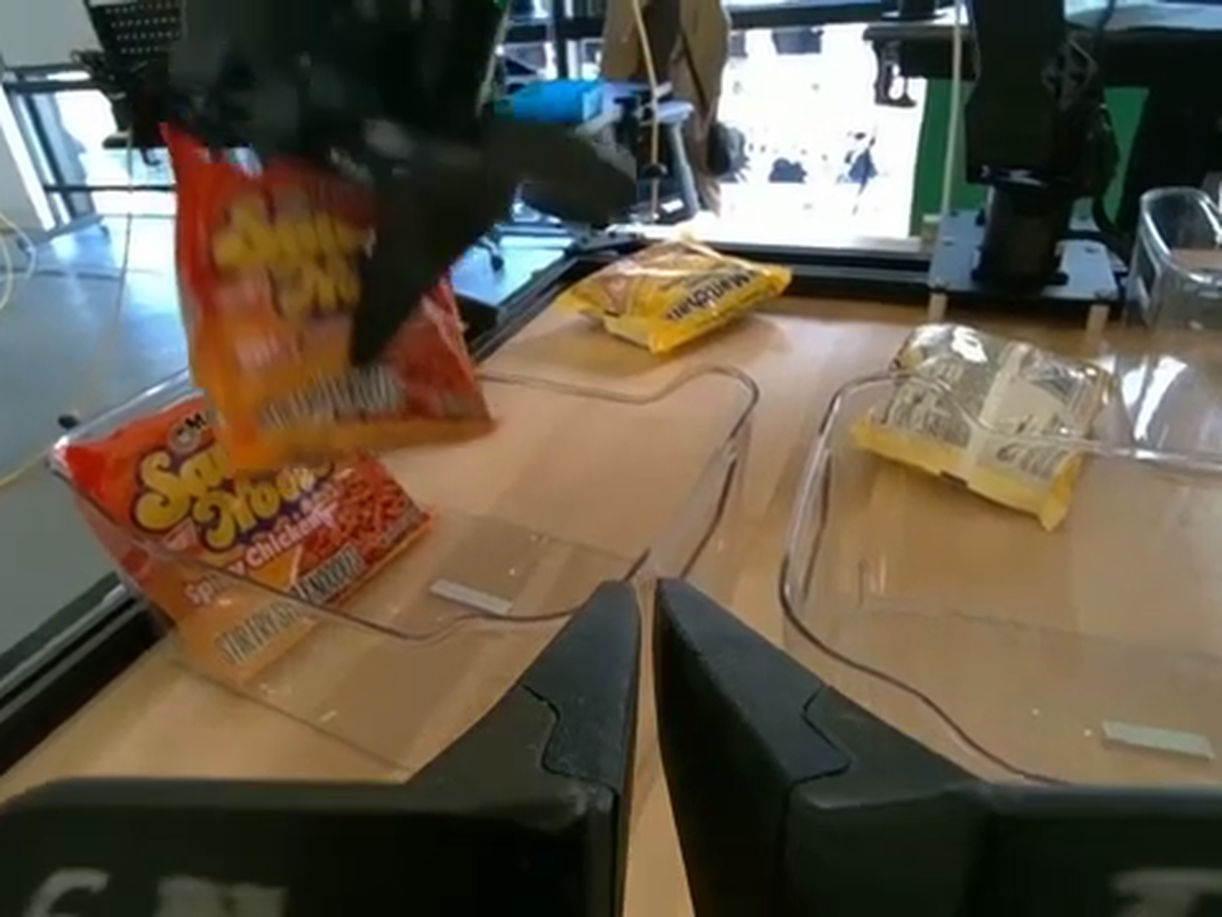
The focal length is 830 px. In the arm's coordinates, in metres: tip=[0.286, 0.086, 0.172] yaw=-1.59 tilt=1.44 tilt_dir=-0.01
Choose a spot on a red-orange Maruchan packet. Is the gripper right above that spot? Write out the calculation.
Red-orange Maruchan packet: at (314, 291)
Where the gripper would land: below the picture
Offset right in the picture ≈ -0.100 m
Offset up in the picture ≈ 0.196 m
Picture right, in the arm's axes = (cos(yaw), sin(yaw)) = (cos(-1.59), sin(-1.59)) = (-0.019, -1.000)
Picture up, in the arm's axes = (-sin(yaw), cos(yaw)) = (1.000, -0.019)
Move = offset right · picture right + offset up · picture up = -0.100 · (-0.019, -1.000) + 0.196 · (1.000, -0.019) = (0.198, 0.096) m
Goal = tip + move = (0.286, 0.086) + (0.198, 0.096) = (0.484, 0.182) m
Distance to move = √(0.198² + 0.096²) = 0.220 m
Lined up (within 0.02 m)? 0.220 ≥ 0.02, so no
